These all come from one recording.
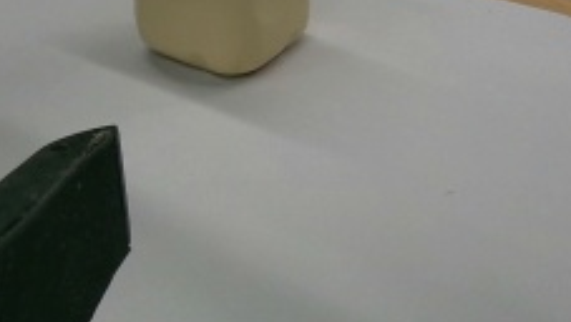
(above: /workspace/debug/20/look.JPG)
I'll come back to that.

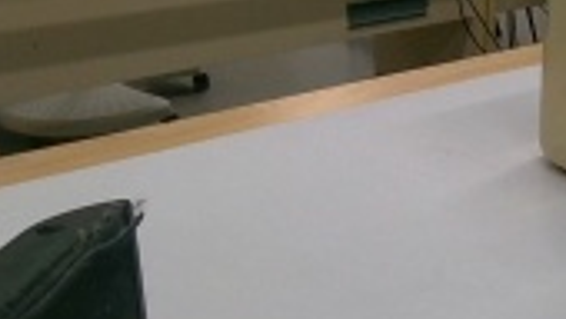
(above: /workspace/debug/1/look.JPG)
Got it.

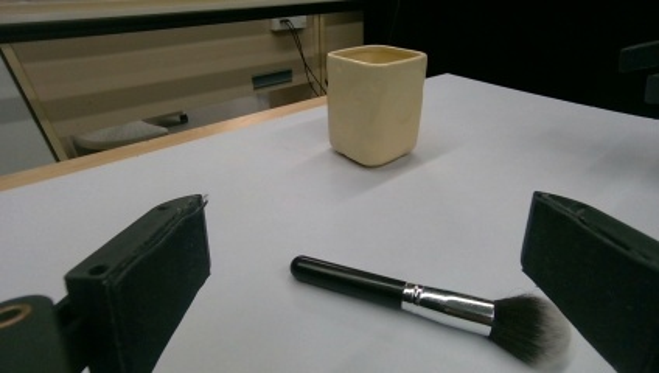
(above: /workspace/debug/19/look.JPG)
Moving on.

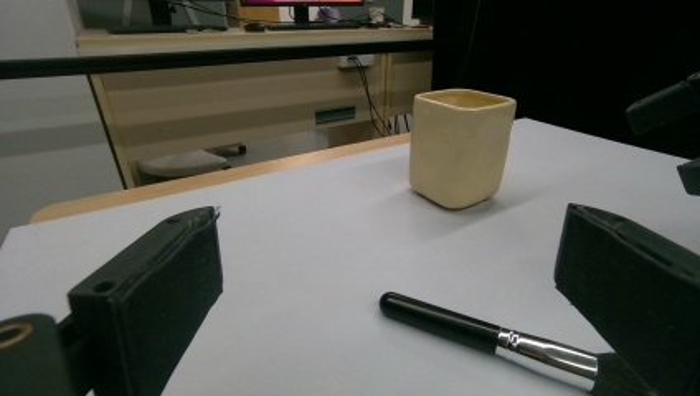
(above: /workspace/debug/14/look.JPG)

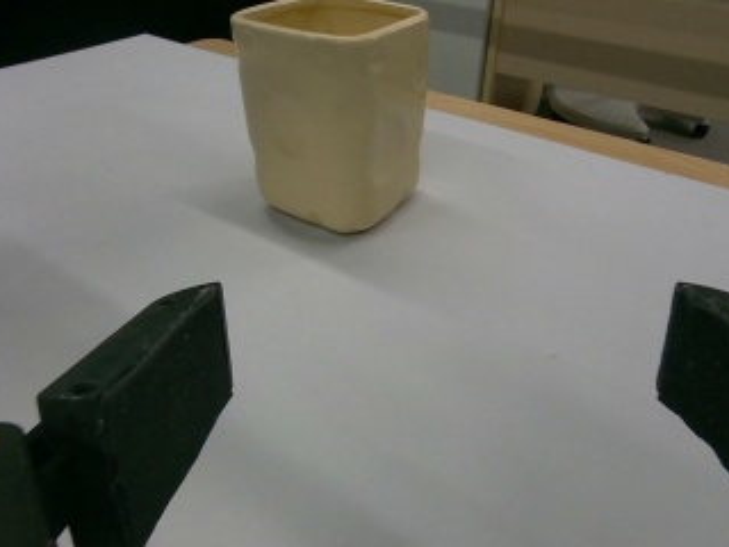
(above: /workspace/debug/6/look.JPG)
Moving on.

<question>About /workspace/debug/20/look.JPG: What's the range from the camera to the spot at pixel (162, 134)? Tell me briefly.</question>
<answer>The camera is 10.4 in from the spot at pixel (162, 134).</answer>
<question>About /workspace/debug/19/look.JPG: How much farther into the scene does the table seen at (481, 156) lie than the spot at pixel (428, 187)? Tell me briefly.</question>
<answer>Roughly 2.1 in.</answer>
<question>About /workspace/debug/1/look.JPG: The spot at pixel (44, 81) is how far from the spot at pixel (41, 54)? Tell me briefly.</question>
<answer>Straight line: 2.1 in.</answer>
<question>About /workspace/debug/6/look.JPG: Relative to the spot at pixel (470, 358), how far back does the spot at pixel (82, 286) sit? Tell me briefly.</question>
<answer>It's 1.7 in farther away.</answer>
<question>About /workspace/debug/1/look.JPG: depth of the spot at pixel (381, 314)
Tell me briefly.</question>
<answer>Approximately 11.7 in.</answer>
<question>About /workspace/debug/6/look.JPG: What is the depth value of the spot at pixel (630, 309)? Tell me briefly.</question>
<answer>Close to 9.6 in.</answer>
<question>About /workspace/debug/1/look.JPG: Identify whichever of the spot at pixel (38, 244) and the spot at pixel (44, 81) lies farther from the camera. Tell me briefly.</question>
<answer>The spot at pixel (44, 81) is the more distant one.</answer>
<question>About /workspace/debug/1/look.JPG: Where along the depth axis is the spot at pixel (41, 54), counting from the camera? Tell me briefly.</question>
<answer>Its depth is about 57.3 in.</answer>
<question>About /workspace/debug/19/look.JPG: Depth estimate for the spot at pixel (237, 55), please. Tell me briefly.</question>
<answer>That's 57.2 in.</answer>
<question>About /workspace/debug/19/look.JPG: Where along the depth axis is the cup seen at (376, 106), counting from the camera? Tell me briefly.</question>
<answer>Depth: 12.7 in.</answer>
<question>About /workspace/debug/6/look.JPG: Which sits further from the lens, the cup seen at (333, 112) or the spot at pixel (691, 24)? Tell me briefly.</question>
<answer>The spot at pixel (691, 24) is the more distant one.</answer>
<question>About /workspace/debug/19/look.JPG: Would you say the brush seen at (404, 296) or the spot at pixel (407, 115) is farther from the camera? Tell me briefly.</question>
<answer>I think the spot at pixel (407, 115).</answer>
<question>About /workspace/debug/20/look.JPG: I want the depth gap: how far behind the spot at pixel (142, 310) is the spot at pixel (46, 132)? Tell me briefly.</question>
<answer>Depth difference is 3.0 in.</answer>
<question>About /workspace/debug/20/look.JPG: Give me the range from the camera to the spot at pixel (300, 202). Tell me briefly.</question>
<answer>Roughly 9.1 in.</answer>
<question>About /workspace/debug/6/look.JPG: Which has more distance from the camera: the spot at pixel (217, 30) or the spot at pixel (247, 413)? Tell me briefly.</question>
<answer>Probably the spot at pixel (217, 30).</answer>
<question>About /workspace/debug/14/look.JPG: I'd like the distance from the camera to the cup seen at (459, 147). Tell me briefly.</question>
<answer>I'd estimate 13.5 in.</answer>
